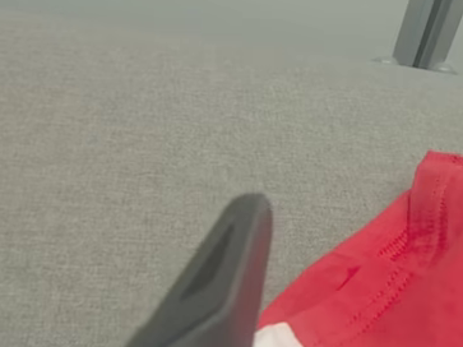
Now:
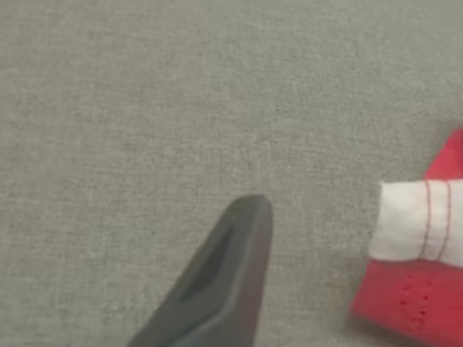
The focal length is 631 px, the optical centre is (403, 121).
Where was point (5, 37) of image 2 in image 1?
[45, 140]
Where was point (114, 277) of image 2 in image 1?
[139, 322]
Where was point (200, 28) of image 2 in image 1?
[201, 123]
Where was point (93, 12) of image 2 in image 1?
[113, 115]
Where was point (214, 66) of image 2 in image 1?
[213, 154]
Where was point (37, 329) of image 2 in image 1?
out of view
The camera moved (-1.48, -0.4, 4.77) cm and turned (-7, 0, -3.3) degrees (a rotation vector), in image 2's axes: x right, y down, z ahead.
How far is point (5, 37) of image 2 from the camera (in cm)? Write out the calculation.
Match in image 1: (45, 140)
Lens distortion: too large to triangulate
Depth by eye ≈ 19.6 cm
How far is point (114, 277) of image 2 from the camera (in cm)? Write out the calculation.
Match in image 1: (139, 322)
Lens distortion: small
Without the rotation = (139, 322) rotated by (7, 0, 3.3) degrees = (138, 225)
Disparity in y = 225 - 277 = -52 px
Pixels from centre = 225 - 121 = 104 px
Depth = (focal length * move down - pixels from centre * move ahead) / disparity = (631 * (-0.4) - 104 * 4.77) / (-52) = (-252.4 - 496.08) / (-52) = -748.48 / (-52) = 14.4 cm
